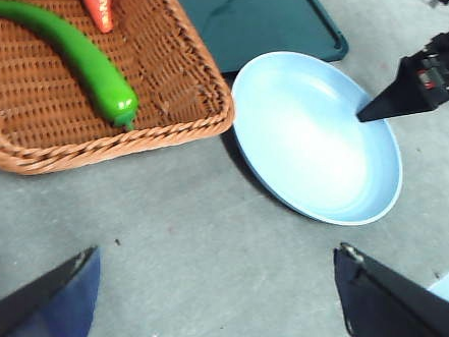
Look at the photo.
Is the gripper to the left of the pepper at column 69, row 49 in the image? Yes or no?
no
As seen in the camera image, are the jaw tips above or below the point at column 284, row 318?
above
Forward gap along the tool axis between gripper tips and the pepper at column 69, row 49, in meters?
0.258 meters
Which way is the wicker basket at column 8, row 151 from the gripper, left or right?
left
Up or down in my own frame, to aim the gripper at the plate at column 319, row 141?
down
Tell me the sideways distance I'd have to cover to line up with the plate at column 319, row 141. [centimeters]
right: 10.5 centimeters
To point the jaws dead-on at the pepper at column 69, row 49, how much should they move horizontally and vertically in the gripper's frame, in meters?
left: 0.117 meters, then up: 0.031 meters
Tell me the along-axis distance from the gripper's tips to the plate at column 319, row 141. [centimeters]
35.0 centimeters
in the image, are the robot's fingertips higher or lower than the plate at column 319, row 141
lower
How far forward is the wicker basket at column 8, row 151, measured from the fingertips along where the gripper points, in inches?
5.6 inches
